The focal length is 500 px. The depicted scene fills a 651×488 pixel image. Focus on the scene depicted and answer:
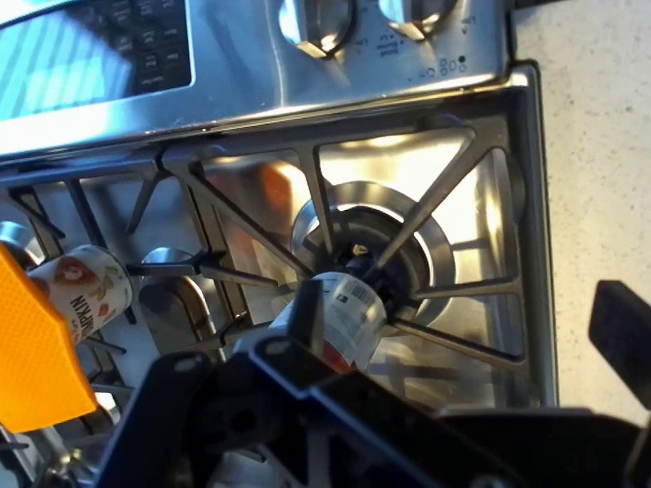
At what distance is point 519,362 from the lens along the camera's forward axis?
14.09 inches

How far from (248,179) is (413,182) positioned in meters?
0.160

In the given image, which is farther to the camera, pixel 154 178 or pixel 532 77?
pixel 154 178

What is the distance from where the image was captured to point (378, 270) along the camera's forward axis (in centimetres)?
37.6

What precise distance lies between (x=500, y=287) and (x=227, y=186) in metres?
0.268

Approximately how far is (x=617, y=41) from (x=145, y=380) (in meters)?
0.326

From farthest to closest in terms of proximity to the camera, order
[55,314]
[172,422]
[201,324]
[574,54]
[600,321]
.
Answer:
[201,324] > [55,314] > [574,54] > [600,321] > [172,422]

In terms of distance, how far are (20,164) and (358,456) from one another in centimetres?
51.2

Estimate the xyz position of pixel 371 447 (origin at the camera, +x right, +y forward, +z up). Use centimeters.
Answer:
(0.8, 8.0, -3.3)

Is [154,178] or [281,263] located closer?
[154,178]

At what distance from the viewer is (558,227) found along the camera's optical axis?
0.350 metres

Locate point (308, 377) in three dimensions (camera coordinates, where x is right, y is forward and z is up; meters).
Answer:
(-0.003, 0.102, -0.027)

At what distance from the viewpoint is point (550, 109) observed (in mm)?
324

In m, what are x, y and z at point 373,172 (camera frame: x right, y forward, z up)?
(0.041, 0.415, 0.060)

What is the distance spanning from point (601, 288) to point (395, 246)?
21.5 cm

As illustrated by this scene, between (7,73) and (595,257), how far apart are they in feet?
1.782

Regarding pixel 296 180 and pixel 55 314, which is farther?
pixel 296 180

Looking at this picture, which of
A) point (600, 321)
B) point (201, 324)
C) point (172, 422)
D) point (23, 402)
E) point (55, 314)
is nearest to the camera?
point (172, 422)

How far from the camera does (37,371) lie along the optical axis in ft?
1.286

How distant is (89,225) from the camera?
0.484 m

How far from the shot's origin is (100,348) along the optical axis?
1.958 feet

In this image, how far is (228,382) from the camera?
11.3cm

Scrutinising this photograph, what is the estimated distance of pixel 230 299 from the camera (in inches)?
19.30
